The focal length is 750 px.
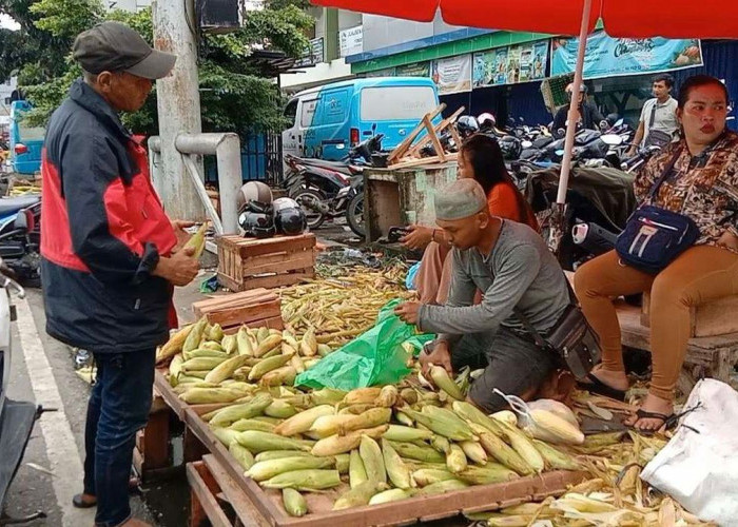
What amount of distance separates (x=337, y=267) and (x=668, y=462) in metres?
5.75

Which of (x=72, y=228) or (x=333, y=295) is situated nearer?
(x=72, y=228)

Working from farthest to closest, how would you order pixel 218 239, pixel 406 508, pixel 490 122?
1. pixel 490 122
2. pixel 218 239
3. pixel 406 508

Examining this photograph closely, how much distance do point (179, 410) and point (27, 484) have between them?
0.98 metres

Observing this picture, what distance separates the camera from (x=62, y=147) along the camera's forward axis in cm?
276

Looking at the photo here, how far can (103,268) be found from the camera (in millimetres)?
2754

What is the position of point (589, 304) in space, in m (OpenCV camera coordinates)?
(1.20, 0.22, 4.05)

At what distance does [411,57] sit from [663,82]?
12922mm

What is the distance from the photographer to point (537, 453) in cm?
303

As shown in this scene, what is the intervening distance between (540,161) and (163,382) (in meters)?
7.38

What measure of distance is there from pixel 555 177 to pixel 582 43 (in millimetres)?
1026

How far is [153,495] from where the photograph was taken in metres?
3.78

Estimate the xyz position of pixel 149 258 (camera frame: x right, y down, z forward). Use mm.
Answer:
(-819, -18, 2783)

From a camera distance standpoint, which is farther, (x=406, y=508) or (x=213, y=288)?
(x=213, y=288)

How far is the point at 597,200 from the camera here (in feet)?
18.0

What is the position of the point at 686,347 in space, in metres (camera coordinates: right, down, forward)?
(1.58, 0.42, 3.72)

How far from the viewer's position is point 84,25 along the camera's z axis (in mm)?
13375

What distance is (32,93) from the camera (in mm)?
14016

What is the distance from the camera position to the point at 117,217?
2734mm

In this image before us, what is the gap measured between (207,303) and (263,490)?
2556 mm

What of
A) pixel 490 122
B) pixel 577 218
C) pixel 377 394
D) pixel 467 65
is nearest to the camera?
pixel 377 394

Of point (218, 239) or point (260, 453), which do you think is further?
point (218, 239)

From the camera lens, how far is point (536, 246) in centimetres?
357
